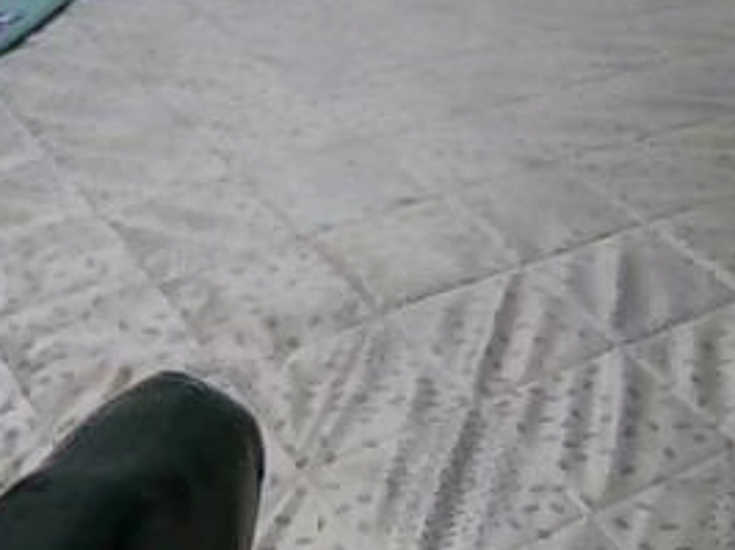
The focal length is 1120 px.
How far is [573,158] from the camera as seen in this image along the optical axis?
0.80 metres

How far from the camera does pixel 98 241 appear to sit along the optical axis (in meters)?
0.75

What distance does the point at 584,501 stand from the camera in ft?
1.76

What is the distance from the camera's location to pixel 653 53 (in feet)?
3.05

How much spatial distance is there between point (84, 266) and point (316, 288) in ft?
0.48

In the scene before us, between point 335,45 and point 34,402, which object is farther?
point 335,45

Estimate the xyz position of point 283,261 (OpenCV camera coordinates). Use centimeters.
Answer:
(-5.1, -0.7, 72.1)

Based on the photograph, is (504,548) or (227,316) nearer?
(504,548)

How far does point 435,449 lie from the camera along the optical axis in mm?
576

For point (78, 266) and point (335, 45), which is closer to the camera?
point (78, 266)

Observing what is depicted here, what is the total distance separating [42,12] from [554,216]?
0.52 m

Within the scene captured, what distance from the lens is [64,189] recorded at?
80.3 cm

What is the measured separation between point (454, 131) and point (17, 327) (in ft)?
1.09

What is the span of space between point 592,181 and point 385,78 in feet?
0.70

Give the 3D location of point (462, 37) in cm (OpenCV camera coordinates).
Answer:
(8.1, -19.7, 96.6)

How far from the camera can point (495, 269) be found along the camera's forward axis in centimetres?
69.8

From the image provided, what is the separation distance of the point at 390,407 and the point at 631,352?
0.14 m

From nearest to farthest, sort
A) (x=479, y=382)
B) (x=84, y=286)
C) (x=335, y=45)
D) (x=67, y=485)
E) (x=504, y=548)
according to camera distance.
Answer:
(x=67, y=485)
(x=504, y=548)
(x=479, y=382)
(x=84, y=286)
(x=335, y=45)

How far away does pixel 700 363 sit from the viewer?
0.62m

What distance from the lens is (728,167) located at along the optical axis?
0.78 metres

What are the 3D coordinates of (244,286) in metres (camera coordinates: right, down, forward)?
(-0.073, 0.008, 0.702)

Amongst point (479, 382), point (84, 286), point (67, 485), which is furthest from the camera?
point (84, 286)

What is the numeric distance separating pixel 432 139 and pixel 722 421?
340 millimetres
